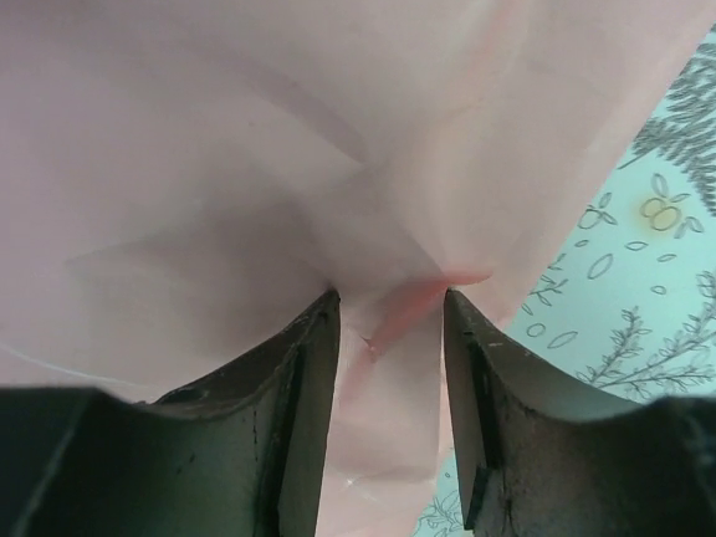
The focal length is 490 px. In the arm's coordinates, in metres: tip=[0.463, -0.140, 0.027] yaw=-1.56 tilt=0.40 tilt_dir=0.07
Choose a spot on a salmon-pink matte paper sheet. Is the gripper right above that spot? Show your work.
Salmon-pink matte paper sheet: at (240, 127)
Spot straight below the gripper: (389, 290)
Offset right in the picture ≈ -0.039 m
Offset up in the picture ≈ 0.053 m
Picture right, in the arm's axes = (cos(yaw), sin(yaw)) = (cos(-1.56), sin(-1.56)) = (0.011, -1.000)
Picture up, in the arm's axes = (-sin(yaw), cos(yaw)) = (1.000, 0.011)
Move = offset right × picture right + offset up × picture up = -0.039 × (0.011, -1.000) + 0.053 × (1.000, 0.011) = (0.053, 0.040) m
New position = tip + move = (0.463, -0.140) + (0.053, 0.040) = (0.516, -0.100) m
Length of the move = √(0.053² + 0.040²) = 0.066 m
Lined up (within 0.02 m)? 0.066 ≥ 0.02, so no
